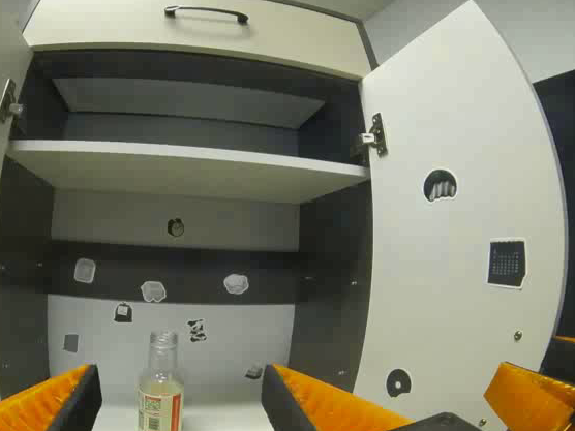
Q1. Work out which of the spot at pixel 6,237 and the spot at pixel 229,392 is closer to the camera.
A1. the spot at pixel 6,237

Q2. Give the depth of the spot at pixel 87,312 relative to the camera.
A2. around 492 mm

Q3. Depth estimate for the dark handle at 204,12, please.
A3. around 367 mm

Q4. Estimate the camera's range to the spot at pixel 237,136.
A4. around 632 mm

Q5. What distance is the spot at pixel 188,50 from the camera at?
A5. around 367 mm

